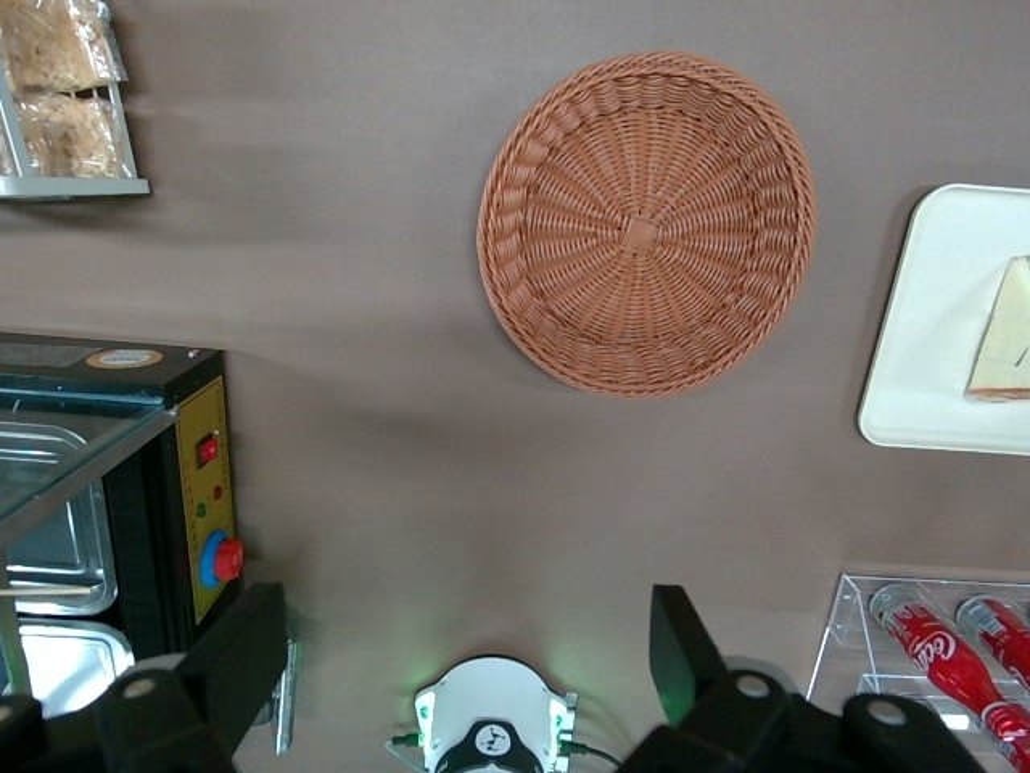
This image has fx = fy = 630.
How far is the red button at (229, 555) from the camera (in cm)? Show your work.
True size ~ 4.2 cm
Edges: (229, 538), (229, 580)
Apparent size = 580 - 538 = 42 px
Depth = focal length * true size / apparent size = 630 * 4.2 / 42 = 63.0 cm
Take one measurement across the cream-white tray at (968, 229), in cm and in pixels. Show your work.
True size ~ 27.3 cm
Edges: (944, 187), (944, 448)
Apparent size = 448 - 187 = 261 px
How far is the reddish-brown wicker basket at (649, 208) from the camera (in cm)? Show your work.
True size ~ 29.1 cm
Edges: (646, 53), (646, 395)
Apparent size = 395 - 53 = 342 px
Depth = focal length * true size / apparent size = 630 * 29.1 / 342 = 53.6 cm
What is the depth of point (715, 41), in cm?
54.4
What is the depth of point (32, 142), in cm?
50.9
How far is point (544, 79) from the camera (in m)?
0.553
